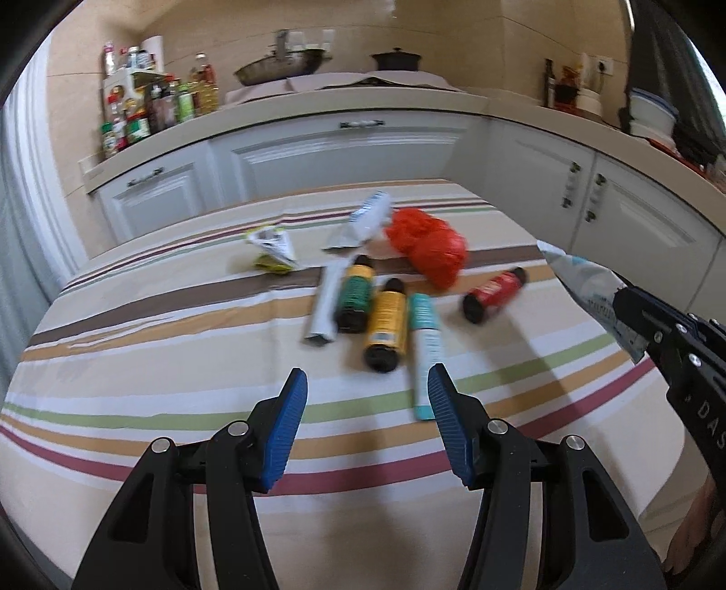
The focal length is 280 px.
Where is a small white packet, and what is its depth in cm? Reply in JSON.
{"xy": [366, 220], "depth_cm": 28.1}
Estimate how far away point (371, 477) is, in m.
0.117
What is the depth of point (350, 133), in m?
0.627
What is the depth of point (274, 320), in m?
0.201
